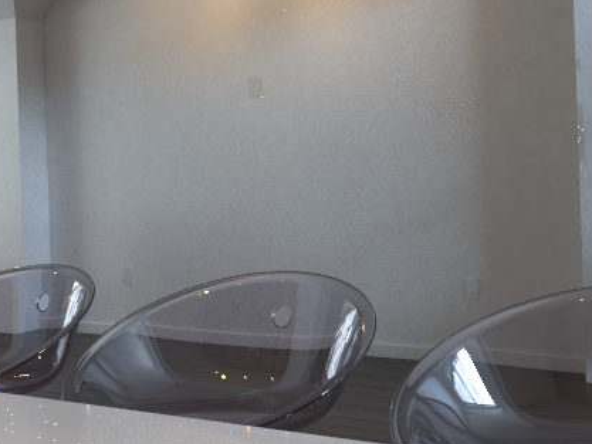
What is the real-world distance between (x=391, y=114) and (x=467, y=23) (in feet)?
2.52

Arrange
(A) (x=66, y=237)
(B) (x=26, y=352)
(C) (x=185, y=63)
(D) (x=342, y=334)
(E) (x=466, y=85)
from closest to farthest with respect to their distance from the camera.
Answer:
(D) (x=342, y=334) < (B) (x=26, y=352) < (E) (x=466, y=85) < (C) (x=185, y=63) < (A) (x=66, y=237)

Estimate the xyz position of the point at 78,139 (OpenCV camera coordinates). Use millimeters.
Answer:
(-1725, -655, 9900)

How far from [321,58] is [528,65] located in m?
1.48

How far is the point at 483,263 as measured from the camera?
26.0 feet

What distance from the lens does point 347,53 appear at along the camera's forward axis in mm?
8403

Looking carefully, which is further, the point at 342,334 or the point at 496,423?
the point at 342,334

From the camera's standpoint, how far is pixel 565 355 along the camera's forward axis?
1.89m

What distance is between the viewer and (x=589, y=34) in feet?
23.4

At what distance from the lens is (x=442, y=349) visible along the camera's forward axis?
1.87 m

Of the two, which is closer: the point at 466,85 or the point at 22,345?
the point at 22,345

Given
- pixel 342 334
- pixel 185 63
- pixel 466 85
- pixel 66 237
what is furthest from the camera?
pixel 66 237

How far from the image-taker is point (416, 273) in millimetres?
8186

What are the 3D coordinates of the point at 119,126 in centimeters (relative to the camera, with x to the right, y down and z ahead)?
(-136, -73, 963)

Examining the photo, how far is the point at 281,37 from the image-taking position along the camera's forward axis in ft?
28.6

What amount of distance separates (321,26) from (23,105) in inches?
109

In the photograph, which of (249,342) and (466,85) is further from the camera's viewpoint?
(466,85)

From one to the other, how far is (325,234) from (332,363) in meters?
6.45

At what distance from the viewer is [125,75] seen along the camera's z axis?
9.57m

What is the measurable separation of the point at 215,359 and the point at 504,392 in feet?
1.93

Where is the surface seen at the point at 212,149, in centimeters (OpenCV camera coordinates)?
(-61, -52, 911)

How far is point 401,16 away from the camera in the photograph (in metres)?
8.16

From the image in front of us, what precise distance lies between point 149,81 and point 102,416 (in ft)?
25.8
